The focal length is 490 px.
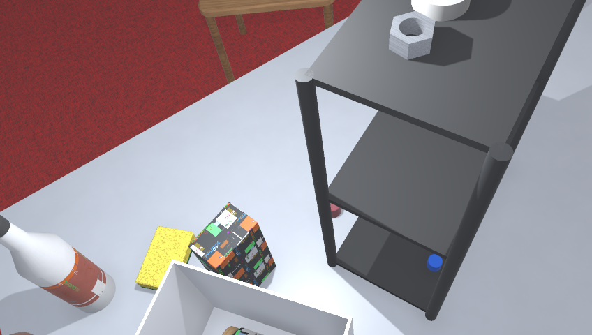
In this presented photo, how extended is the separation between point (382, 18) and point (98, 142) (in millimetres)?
1650

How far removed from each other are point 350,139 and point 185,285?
465mm

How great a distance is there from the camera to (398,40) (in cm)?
44.8

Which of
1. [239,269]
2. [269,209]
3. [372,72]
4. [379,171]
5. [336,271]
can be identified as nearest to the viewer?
[372,72]

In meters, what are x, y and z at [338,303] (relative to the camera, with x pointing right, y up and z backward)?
(0.074, -0.234, -0.841)

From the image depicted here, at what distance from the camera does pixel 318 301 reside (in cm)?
84.7

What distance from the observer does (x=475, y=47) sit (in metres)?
0.457

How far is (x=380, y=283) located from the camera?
841 millimetres

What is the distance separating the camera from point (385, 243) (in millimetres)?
879

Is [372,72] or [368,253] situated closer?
[372,72]

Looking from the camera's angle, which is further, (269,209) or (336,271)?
(269,209)

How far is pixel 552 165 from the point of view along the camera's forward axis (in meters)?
0.932

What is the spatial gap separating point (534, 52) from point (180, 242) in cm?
67.9

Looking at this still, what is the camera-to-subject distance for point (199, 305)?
79.7 centimetres

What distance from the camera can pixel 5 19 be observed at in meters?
2.377

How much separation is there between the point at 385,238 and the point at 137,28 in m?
1.779

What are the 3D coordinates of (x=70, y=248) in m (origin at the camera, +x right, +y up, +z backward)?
(-0.359, -0.129, -0.778)

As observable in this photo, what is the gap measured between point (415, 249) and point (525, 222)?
206mm

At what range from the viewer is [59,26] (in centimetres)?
229.7

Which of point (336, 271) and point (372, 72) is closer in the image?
point (372, 72)

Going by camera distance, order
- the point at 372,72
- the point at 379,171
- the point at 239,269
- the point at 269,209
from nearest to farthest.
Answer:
the point at 372,72 → the point at 379,171 → the point at 239,269 → the point at 269,209

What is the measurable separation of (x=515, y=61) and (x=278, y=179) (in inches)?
23.87

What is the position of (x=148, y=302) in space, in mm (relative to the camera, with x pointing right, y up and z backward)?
(-267, -245, -883)
